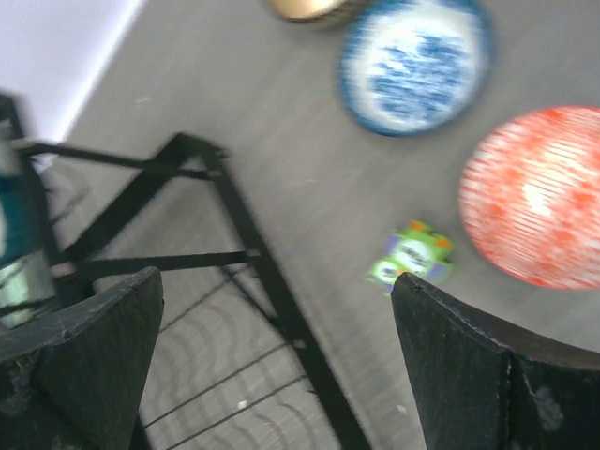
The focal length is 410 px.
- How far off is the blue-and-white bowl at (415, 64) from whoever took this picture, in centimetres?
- Approx. 35.1 cm
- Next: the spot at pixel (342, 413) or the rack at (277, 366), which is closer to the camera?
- The spot at pixel (342, 413)
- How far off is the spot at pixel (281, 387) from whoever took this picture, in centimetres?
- Approx. 40.4 cm
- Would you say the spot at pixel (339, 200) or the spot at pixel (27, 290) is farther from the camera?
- The spot at pixel (339, 200)
